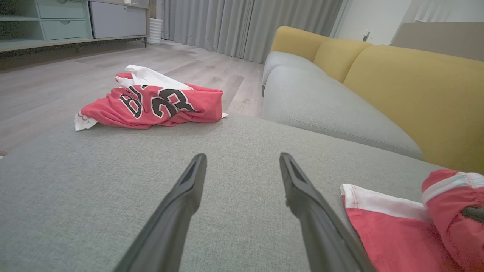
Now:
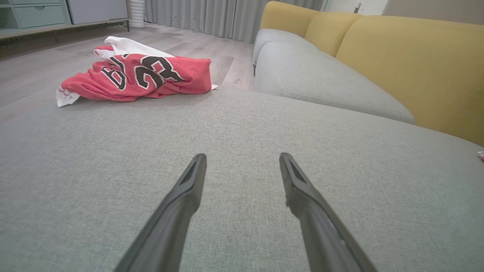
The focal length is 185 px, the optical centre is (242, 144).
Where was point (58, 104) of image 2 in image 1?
[76, 128]
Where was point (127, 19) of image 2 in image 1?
[145, 35]
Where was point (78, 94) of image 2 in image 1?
[95, 120]
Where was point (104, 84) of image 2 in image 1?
[121, 112]
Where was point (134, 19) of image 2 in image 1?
[152, 36]
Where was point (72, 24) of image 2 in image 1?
[94, 38]
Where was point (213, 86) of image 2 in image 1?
[223, 114]
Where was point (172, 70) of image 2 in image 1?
[186, 102]
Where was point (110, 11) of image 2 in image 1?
[130, 28]
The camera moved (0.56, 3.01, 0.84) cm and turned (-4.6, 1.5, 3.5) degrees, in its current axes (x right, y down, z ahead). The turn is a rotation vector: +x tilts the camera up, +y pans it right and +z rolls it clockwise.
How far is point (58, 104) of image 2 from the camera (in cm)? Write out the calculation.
Match in image 1: (76, 128)
Lens distortion: too large to triangulate
Estimated depth ≈ 27.4 cm
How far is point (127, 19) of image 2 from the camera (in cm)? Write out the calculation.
Match in image 1: (145, 35)
Lens distortion: too large to triangulate
Estimated depth ≈ 232.5 cm
